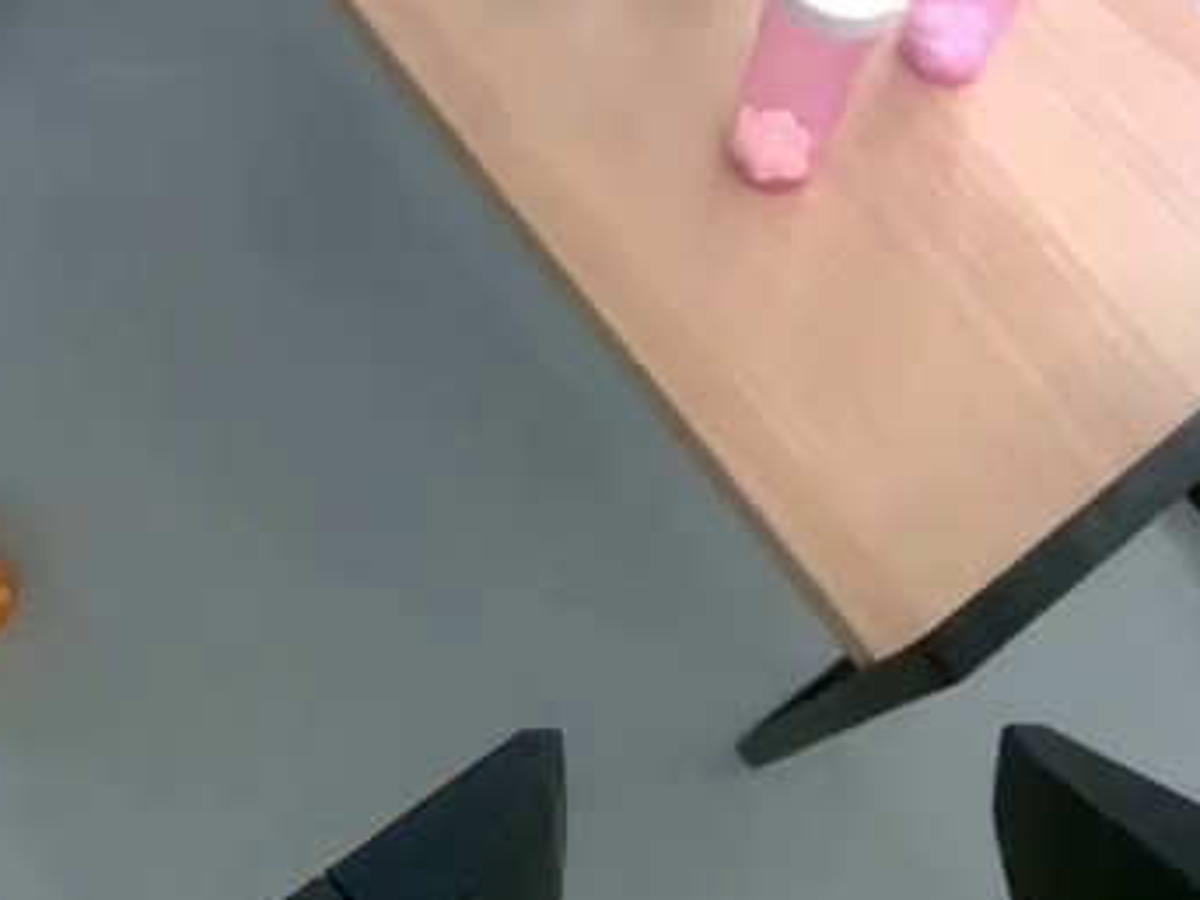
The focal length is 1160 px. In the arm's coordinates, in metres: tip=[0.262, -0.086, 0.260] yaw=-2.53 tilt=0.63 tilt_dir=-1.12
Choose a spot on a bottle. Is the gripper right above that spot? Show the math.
Bottle: pixel (802, 29)
Going straight down, the gripper lands at: (633, 875)
Offset right in the image ≈ 0.020 m
Offset up in the image ≈ 0.159 m
Image right, in the arm's axes = (cos(yaw), sin(yaw)) = (cos(-2.53), sin(-2.53)) = (-0.819, -0.574)
Image up, in the arm's axes = (-sin(yaw), cos(yaw)) = (0.574, -0.819)
Move = offset right × image right + offset up × image up = 0.020 × (-0.819, -0.574) + 0.159 × (0.574, -0.819) = (0.075, -0.142) m
Target = tip + move = (0.262, -0.086) + (0.075, -0.142) = (0.337, -0.228) m
Distance to move = √(0.075² + (-0.142)²) = 0.161 m
Lined up (within 0.02 m)? 0.161 ≥ 0.02, so no
